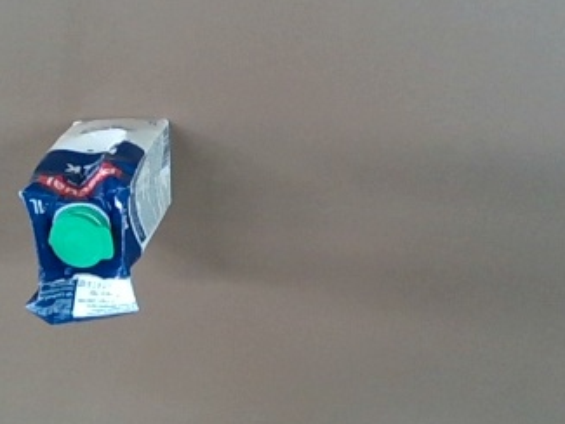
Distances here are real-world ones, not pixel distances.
Euclidean distance point (402, 238) to point (77, 21) = 31.1 cm
point (65, 202) observed depth = 34.7 cm
point (480, 129) depth estimate = 54.5 cm
